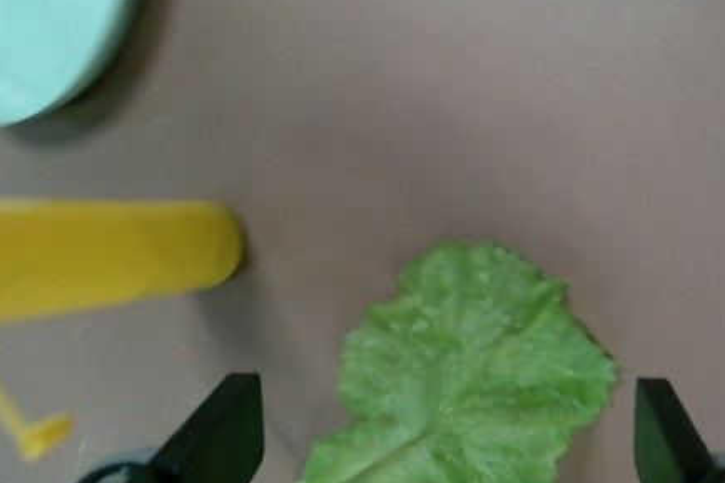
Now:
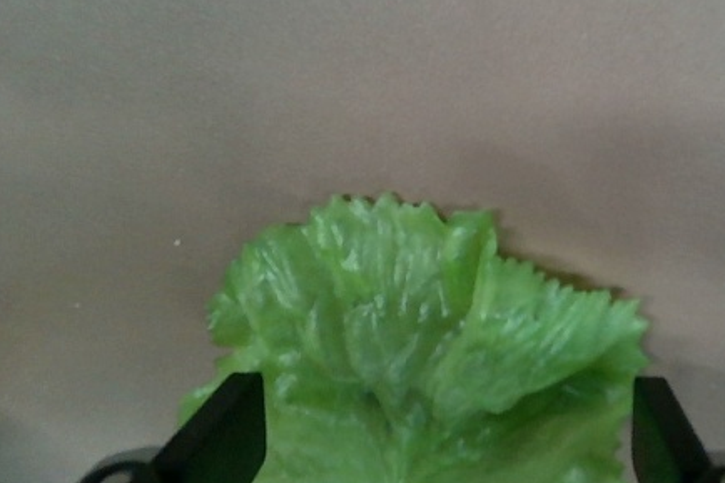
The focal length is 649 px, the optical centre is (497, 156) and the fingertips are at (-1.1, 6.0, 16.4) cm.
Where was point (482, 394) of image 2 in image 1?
[518, 367]
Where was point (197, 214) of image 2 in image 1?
[417, 220]
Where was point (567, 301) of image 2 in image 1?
[580, 340]
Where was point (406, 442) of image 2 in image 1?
[465, 382]
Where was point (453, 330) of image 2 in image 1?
[517, 334]
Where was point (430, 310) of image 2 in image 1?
[511, 319]
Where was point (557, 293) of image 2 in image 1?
[576, 333]
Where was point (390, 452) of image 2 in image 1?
[454, 384]
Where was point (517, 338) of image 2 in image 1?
[548, 344]
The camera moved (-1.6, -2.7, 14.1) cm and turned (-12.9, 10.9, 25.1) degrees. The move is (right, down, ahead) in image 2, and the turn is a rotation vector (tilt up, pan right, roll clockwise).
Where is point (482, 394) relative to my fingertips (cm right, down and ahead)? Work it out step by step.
In image 1: (518, 367)
Lens distortion: small
Without the rotation = (518, 367) rotated by (12.9, -10.9, -25.1) degrees = (452, 217)
Parallax in y = 217 - 394 = -177 px
Pixels from centre = 217 - 156 = 61 px
Depth = (focal length * move down - pixels from centre * move ahead) / parallax = (649 * (-2.7) - 61 * 14.1) / (-177) = (-1752.3 - 860.1) / (-177) = -2612.4 / (-177) = 14.8 cm
Right of the camera = (x - centre x) * depth / focal length = (482 - 497) * 14.8 / 649 = -0.3 cm
Down from the camera = (y - centre y) * depth / focal length = (394 - 156) * 14.8 / 649 = 5.4 cm
From the fingertips = (right, down, depth) - fingertips = (-0.3, 5.4, 14.8) - (-1.1, 6.0, 16.4) = (0.8, -0.6, -1.6) cm
Would the fingertips close on that exact spot? yes
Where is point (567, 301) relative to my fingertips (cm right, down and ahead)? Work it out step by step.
In image 1: (580, 340)
Lens distortion: small
Without the rotation = (580, 340) rotated by (12.9, -10.9, -25.1) degrees = (495, 168)
Parallax in y = 168 - 301 = -133 px
Pixels from centre = 168 - 156 = 12 px
Depth = (focal length * move down - pixels from centre * move ahead) / parallax = (649 * (-2.7) - 12 * 14.1) / (-133) = (-1752.3 - 169.2) / (-133) = -1921.5 / (-133) = 14.4 cm
Right of the camera = (x - centre x) * depth / focal length = (567 - 497) * 14.4 / 649 = 1.6 cm
Down from the camera = (y - centre y) * depth / focal length = (301 - 156) * 14.4 / 649 = 3.2 cm
From the fingertips = (right, down, depth) - fingertips = (1.6, 3.2, 14.4) - (-1.1, 6.0, 16.4) = (2.7, -2.8, -2.0) cm
Would the fingertips close on that exact spot? no
